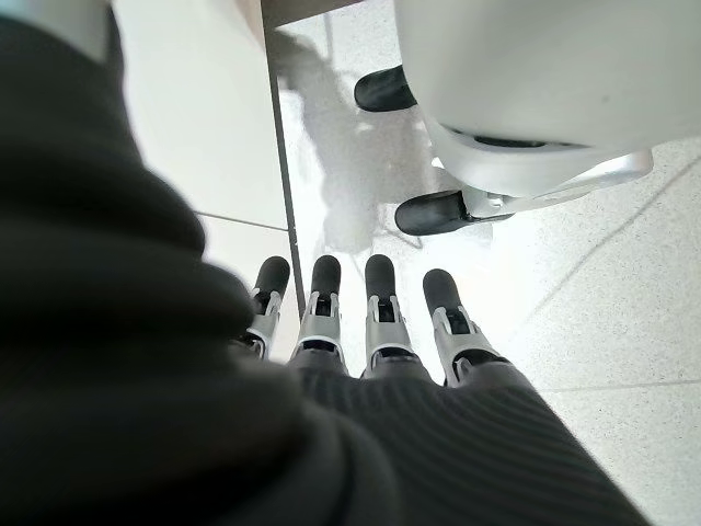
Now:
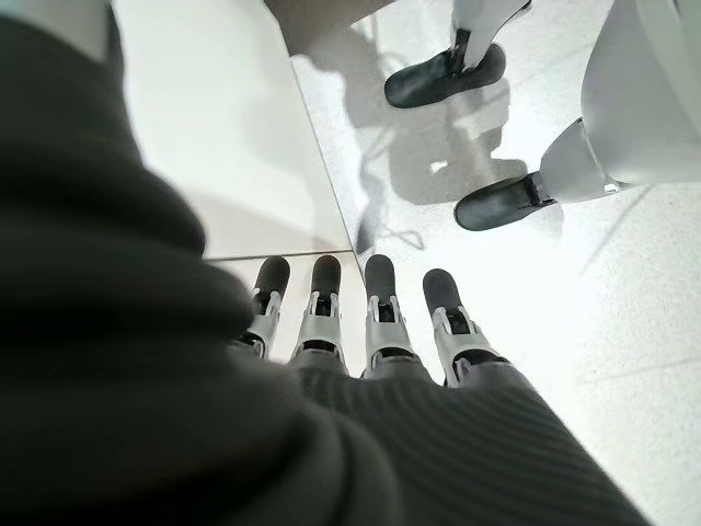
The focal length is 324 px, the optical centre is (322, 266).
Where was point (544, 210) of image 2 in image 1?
[475, 226]
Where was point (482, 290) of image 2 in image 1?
[407, 292]
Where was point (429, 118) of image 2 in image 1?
[390, 119]
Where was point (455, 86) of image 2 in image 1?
hidden
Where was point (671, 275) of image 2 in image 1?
[578, 307]
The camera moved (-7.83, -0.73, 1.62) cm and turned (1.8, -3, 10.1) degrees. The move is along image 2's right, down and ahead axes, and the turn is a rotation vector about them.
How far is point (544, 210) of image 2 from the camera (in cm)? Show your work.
Same point in image 1: (475, 226)
Lens distortion: small
Without the rotation = (475, 226) rotated by (-1.8, 3, -10.1) degrees = (487, 207)
Shift in x = 487 - 544 = -57 px
Pixels from centre = 487 - 322 = 165 px
Depth = (focal length * move right - pixels from centre * move ahead) / shift = (324 * (-7.83) - 165 * 1.62) / (-57) = (-2536.92 - 267.3) / (-57) = -2804.22 / (-57) = 49.2 cm
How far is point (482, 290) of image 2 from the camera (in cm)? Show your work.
Same point in image 1: (407, 292)
Lens distortion: small
Without the rotation = (407, 292) rotated by (-1.8, 3, -10.1) degrees = (430, 286)
Shift in x = 430 - 482 = -52 px
Pixels from centre = 430 - 322 = 108 px
Depth = (focal length * move right - pixels from centre * move ahead) / shift = (324 * (-7.83) - 108 * 1.62) / (-52) = (-2536.92 - 174.96) / (-52) = -2711.88 / (-52) = 52.2 cm
